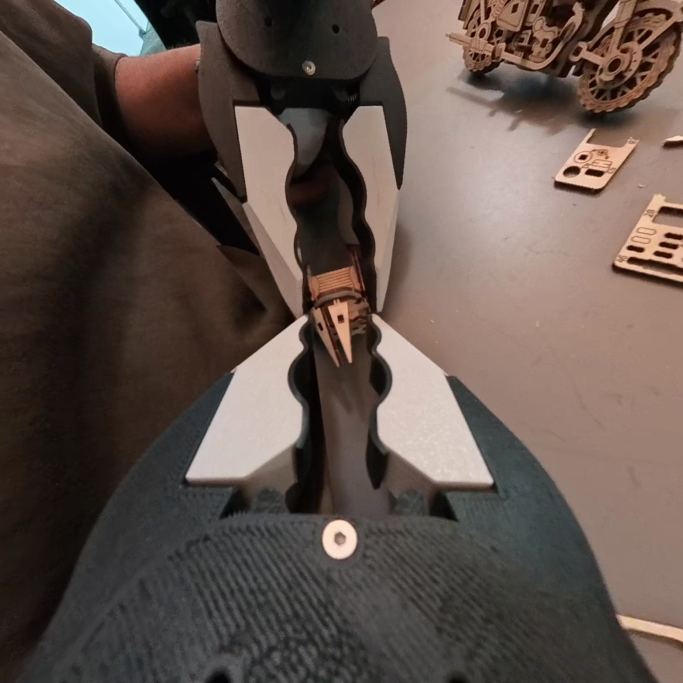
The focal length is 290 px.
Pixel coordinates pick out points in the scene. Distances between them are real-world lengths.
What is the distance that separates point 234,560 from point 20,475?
0.14 m

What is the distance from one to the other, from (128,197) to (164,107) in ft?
0.36

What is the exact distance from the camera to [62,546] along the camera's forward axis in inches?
5.05

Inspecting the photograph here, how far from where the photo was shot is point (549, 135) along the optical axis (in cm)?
16.0

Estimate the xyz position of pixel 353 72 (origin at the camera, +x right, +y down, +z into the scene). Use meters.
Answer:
(0.006, -0.127, 0.135)

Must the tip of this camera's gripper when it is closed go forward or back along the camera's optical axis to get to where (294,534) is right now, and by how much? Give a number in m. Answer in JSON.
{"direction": "back", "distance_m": 0.102}

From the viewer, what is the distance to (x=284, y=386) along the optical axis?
88mm

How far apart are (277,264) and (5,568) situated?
0.16m

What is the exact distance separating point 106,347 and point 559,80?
30.7 centimetres

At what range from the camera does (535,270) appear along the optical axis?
143mm

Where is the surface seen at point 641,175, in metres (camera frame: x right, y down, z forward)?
(0.141, -0.078, 0.135)

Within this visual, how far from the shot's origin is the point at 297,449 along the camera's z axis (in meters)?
0.07

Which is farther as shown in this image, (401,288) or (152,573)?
(401,288)

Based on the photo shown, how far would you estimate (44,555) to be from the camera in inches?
4.83

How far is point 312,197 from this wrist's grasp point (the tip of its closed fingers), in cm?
11.3

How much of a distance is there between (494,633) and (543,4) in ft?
0.83

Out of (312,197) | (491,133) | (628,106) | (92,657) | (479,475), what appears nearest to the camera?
(92,657)

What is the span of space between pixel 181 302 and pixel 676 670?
277mm

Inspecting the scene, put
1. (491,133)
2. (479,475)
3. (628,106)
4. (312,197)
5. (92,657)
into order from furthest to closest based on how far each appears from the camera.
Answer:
(312,197)
(491,133)
(628,106)
(479,475)
(92,657)

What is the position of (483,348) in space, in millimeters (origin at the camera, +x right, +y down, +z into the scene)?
(71, 4, 143)

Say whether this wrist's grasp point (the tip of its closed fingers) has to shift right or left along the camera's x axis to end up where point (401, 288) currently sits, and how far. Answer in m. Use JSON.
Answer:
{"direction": "right", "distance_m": 0.036}

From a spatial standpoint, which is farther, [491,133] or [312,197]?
[312,197]

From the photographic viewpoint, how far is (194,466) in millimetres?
65

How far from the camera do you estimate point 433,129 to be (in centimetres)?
19.9

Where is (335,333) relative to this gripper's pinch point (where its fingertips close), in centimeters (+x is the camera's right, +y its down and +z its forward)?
(-0.3, 1.0, -0.1)

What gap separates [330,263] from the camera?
0.20m

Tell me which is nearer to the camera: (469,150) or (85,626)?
(85,626)
